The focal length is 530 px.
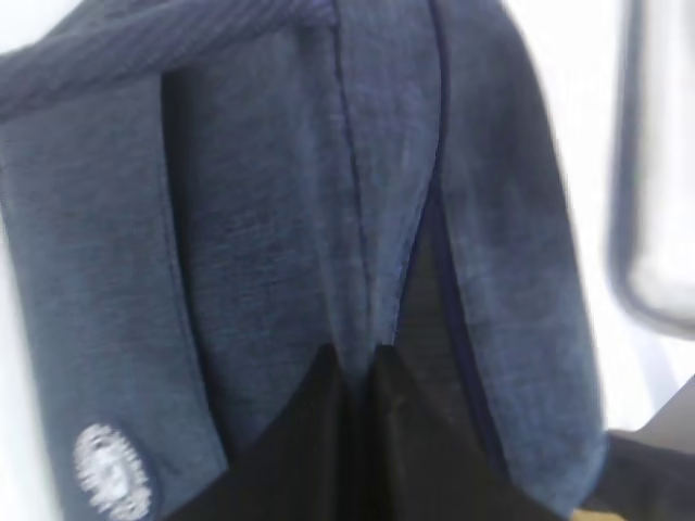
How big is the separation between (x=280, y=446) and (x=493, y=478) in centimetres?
3.0

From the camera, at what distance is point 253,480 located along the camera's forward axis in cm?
7.0

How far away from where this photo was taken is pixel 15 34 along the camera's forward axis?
0.855 feet

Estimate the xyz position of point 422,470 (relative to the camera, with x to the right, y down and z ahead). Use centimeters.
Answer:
(1.0, 3.1, 7.3)

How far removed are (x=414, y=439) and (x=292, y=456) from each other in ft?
0.060

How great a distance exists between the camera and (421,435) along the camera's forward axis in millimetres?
82

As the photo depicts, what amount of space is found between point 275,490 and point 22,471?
8.59 inches

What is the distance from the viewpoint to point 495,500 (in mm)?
65

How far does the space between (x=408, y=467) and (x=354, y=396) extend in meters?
0.029

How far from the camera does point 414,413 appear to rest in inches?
3.46

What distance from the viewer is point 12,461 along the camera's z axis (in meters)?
0.228

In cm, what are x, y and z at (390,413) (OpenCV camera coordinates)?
(0.7, 2.8, 8.8)

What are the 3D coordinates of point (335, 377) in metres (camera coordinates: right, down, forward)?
(-0.002, 0.026, 0.102)

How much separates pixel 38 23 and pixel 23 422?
19.2 centimetres

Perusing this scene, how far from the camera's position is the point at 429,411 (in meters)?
0.091

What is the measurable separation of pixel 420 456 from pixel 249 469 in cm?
2.4

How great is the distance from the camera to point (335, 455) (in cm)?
7.7

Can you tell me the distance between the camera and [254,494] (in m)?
0.067
